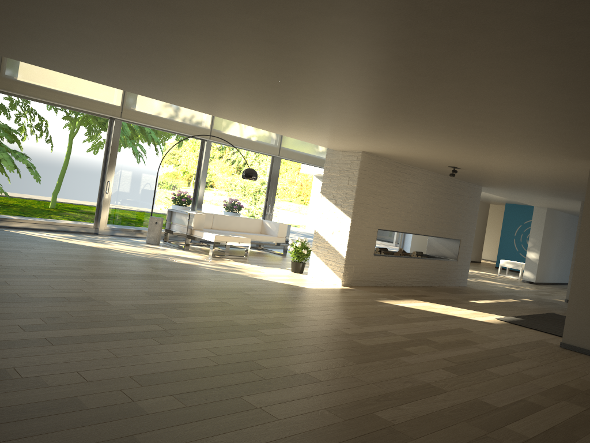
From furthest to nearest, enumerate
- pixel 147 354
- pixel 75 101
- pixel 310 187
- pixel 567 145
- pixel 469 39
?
1. pixel 310 187
2. pixel 75 101
3. pixel 567 145
4. pixel 147 354
5. pixel 469 39

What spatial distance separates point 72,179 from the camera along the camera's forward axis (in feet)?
28.7

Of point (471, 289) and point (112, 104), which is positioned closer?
point (112, 104)

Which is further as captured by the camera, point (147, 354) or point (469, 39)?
point (147, 354)

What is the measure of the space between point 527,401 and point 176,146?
26.3ft

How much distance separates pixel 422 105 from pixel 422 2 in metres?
1.88

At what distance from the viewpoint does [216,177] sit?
34.6 ft

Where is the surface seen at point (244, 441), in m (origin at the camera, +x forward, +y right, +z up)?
(2.19, -0.22, -0.97)

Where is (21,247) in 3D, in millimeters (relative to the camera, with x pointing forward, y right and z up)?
(6437, -3445, -406)

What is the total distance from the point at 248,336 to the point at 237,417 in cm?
146

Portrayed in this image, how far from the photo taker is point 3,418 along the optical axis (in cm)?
207

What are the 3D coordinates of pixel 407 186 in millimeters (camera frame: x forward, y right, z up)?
(8144, 1795, 460)

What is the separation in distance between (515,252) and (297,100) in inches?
562

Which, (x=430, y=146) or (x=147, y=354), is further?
(x=430, y=146)

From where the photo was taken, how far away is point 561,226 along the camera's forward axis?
13.6 meters

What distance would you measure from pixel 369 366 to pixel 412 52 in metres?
2.10

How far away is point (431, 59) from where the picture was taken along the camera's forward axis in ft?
9.39

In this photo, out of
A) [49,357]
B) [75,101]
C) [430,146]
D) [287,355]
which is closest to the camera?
[49,357]

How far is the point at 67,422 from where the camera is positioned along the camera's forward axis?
6.94 ft

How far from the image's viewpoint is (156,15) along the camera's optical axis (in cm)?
282

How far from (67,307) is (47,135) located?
543cm

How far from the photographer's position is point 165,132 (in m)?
9.73

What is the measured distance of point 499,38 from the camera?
2.41 meters
